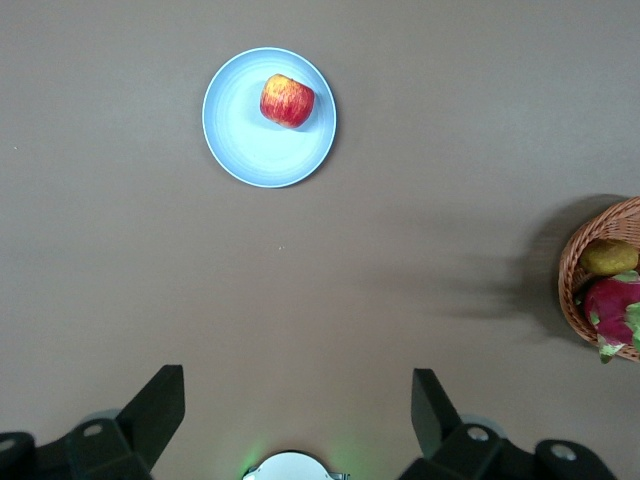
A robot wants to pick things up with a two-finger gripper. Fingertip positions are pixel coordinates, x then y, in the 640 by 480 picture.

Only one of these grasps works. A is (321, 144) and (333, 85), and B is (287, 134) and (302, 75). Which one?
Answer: B

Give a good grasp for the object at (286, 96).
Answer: [[258, 91], [317, 116]]

